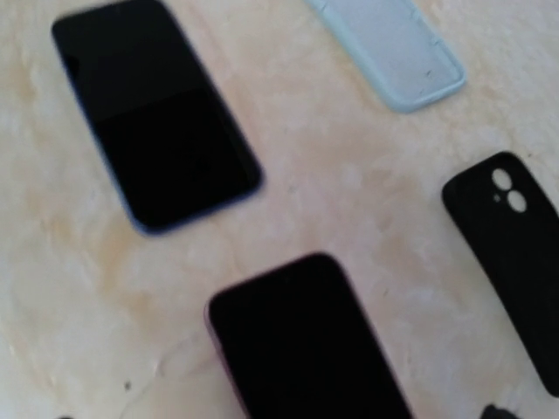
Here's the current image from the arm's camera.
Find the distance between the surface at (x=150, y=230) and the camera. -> Roughly 8 in from the viewpoint.
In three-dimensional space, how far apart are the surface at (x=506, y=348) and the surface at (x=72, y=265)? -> Close to 9 in.
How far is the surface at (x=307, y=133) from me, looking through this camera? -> 10 in or so.
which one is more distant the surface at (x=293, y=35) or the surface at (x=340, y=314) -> The surface at (x=293, y=35) lies farther out.
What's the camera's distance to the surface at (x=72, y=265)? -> 8 in, roughly.
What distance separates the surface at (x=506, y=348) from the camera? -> That's 9 in.
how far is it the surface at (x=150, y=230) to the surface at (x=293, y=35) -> About 6 in.
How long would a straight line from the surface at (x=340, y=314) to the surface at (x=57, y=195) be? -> They're about 6 in apart.
